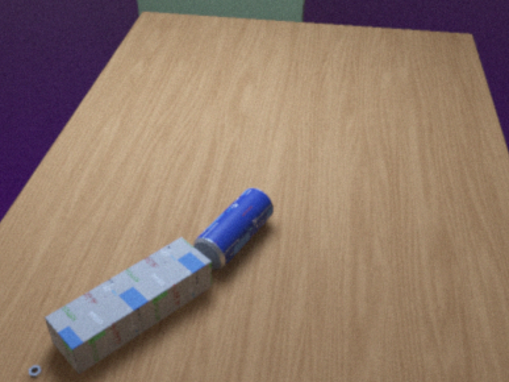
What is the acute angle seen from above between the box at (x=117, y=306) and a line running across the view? 44 deg
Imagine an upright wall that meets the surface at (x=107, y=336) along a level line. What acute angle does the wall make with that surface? 1 deg
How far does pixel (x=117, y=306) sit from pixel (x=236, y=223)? 0.20 meters
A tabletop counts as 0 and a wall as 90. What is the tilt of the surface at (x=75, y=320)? 0 deg
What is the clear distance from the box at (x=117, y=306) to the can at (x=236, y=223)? 0.01 meters
